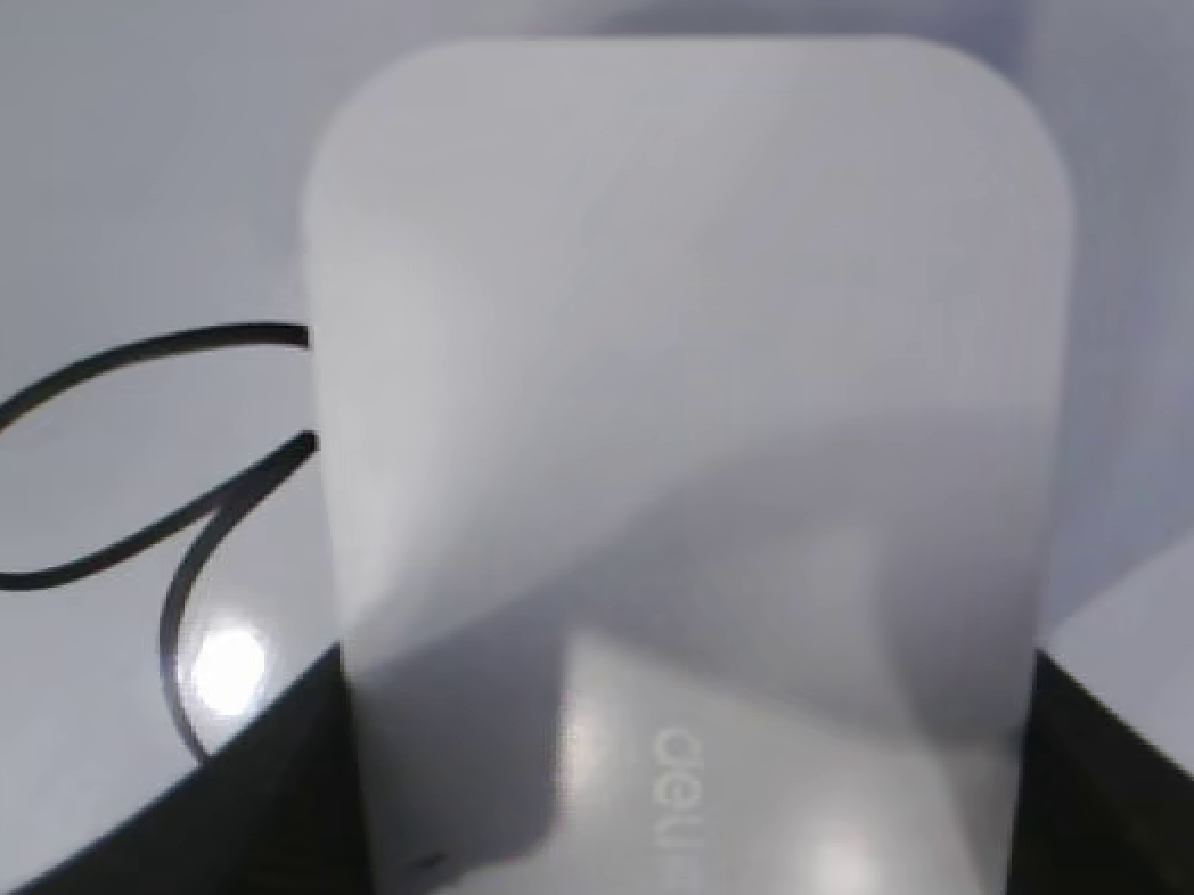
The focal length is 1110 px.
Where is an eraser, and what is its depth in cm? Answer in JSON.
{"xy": [687, 531], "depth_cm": 9.4}
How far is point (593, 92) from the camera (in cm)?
8.4
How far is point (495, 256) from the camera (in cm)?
8.8
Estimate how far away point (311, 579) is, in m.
0.131
